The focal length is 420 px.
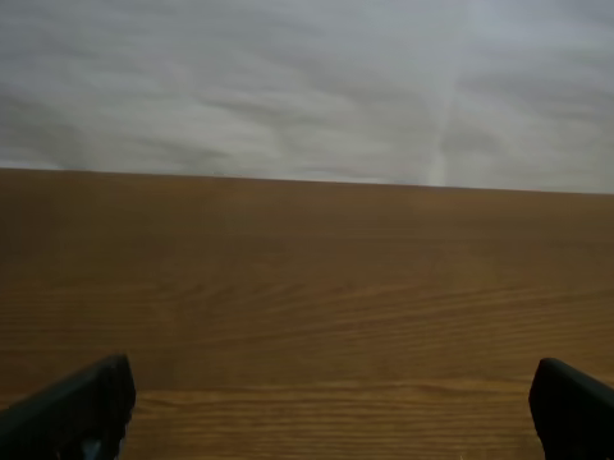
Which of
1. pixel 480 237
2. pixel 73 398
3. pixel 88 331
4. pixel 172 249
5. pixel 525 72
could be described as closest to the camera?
pixel 73 398

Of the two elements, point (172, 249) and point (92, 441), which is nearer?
point (92, 441)

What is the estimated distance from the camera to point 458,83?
1.901 feet

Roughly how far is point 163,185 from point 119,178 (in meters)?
0.066

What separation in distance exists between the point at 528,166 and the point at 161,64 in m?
0.572

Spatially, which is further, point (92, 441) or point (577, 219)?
point (577, 219)

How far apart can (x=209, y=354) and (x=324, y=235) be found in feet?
0.709

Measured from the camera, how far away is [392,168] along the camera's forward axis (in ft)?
2.106

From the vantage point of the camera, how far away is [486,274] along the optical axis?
45.4 cm

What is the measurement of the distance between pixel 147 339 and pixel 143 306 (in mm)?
42

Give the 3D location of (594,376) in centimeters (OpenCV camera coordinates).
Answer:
(24.1, 12.3, 33.1)

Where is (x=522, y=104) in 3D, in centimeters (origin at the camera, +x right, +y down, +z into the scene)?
(32.3, -18.9, 60.0)

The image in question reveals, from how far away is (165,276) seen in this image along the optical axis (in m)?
0.411

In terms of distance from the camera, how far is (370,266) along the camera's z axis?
45.1 cm

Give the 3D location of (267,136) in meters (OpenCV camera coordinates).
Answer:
(-0.055, -0.136, 0.605)

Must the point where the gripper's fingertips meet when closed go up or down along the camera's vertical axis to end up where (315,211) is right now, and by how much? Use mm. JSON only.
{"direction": "up", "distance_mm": 61}

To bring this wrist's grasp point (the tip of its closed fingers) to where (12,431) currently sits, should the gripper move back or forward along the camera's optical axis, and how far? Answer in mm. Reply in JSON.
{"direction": "back", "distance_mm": 29}

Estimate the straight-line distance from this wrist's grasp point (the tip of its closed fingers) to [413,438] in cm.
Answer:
21.7

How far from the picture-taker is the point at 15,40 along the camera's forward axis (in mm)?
522

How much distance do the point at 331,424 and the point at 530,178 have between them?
0.568 metres

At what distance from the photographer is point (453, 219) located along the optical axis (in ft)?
1.859

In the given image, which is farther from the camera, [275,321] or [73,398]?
[275,321]

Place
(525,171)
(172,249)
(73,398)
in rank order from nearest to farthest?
(73,398) → (172,249) → (525,171)

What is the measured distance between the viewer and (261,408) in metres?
0.290

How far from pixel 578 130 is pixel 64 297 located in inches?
28.51

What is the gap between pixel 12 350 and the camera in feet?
1.057

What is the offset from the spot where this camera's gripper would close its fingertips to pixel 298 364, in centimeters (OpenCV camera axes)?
(-1.1, 7.0, 22.9)
